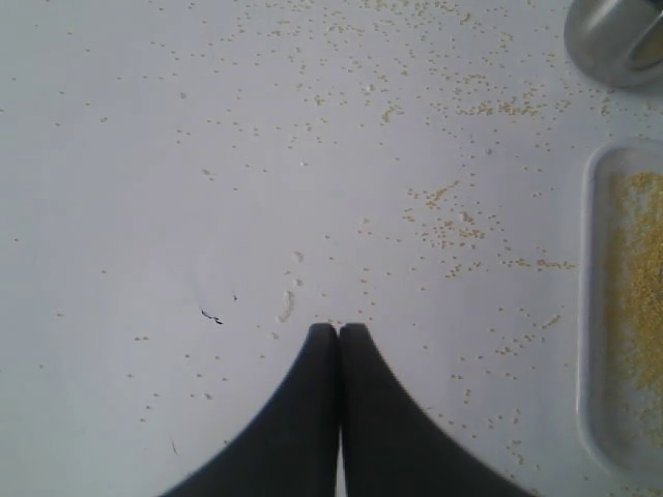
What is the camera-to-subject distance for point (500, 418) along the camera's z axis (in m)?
0.28

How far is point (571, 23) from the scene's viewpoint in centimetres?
32.4

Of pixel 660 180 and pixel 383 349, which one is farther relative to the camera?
pixel 660 180

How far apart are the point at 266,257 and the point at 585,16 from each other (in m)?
0.24

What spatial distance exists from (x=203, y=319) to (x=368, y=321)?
9.5 centimetres

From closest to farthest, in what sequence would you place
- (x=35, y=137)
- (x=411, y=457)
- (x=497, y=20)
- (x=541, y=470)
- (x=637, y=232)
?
(x=411, y=457) < (x=541, y=470) < (x=637, y=232) < (x=35, y=137) < (x=497, y=20)

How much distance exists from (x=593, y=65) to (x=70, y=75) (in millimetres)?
337

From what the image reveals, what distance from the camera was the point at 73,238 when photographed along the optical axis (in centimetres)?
30.8

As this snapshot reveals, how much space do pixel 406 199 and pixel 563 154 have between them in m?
0.10

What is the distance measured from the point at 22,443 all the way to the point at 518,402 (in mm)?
268

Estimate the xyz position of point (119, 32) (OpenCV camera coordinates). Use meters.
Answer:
(-0.143, -0.132, 0.351)

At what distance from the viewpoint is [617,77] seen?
0.32m

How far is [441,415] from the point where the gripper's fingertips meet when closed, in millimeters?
185

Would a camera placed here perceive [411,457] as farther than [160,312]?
No

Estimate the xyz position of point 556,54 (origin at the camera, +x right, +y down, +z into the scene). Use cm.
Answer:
(15.2, -11.5, 34.5)

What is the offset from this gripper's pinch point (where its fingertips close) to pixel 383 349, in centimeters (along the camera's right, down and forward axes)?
(2.9, 3.8, 17.0)

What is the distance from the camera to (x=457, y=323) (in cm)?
29.4

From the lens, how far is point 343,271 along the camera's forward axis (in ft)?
0.99

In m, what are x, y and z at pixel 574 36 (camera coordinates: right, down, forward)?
(0.153, -0.118, 0.323)

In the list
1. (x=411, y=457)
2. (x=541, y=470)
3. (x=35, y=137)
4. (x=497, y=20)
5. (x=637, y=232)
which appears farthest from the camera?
(x=497, y=20)

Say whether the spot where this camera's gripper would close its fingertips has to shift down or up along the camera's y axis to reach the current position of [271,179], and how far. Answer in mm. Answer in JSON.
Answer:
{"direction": "up", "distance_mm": 61}

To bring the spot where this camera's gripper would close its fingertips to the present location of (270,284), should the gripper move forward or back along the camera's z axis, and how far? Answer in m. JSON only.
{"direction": "forward", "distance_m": 0.180}

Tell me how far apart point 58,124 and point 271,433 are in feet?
1.05

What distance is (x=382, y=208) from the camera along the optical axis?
0.31m

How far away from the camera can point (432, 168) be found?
32.2cm

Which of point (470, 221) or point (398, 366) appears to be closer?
point (398, 366)

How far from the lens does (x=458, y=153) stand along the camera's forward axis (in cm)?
32.5
